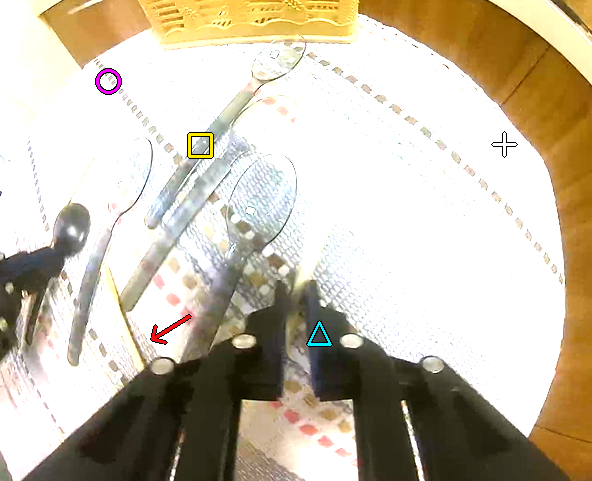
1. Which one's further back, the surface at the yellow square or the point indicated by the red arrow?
surface at the yellow square
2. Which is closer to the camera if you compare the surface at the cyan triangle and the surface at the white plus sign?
surface at the cyan triangle
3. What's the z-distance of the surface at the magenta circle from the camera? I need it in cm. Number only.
18
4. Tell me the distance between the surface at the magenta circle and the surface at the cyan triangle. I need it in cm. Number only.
29
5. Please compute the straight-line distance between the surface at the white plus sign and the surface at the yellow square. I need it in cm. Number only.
22
